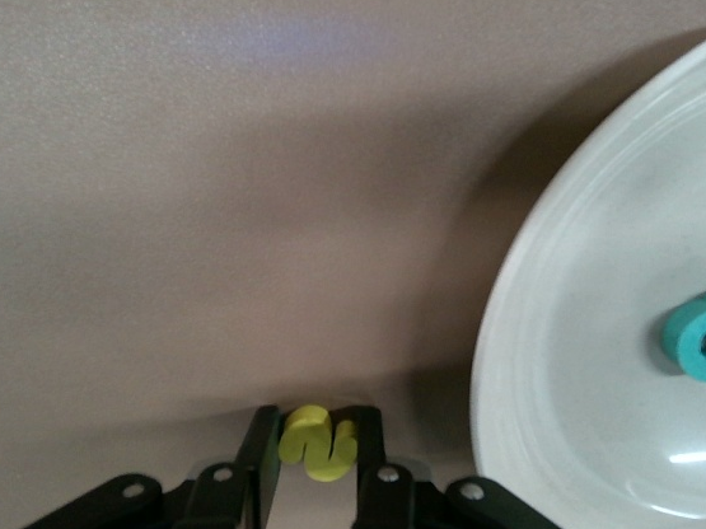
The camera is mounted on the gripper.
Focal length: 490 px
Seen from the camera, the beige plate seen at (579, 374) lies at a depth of 15.0 cm.
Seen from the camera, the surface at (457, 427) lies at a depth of 15.9 cm.
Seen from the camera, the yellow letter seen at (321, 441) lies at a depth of 15.0 cm.
